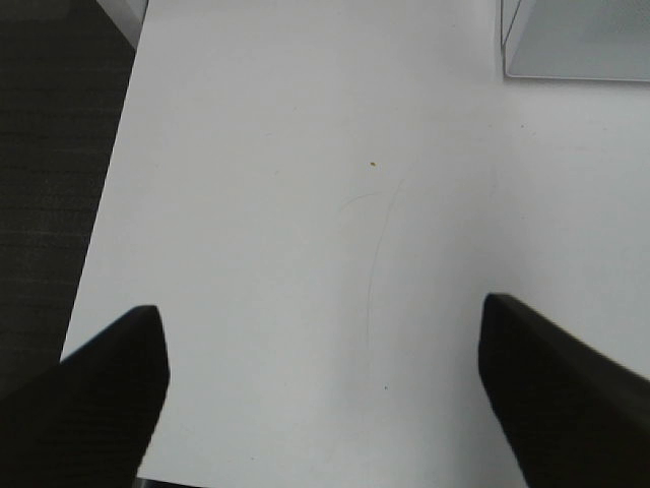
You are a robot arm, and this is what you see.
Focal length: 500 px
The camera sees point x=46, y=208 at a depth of 1317 mm.
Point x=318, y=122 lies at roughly 456 mm from the camera.
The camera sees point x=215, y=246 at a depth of 433 mm.
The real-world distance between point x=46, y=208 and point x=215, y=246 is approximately 1086 mm.
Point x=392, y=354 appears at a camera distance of 386 mm.
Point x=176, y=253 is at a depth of 435 mm.
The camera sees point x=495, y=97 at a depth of 441 mm.
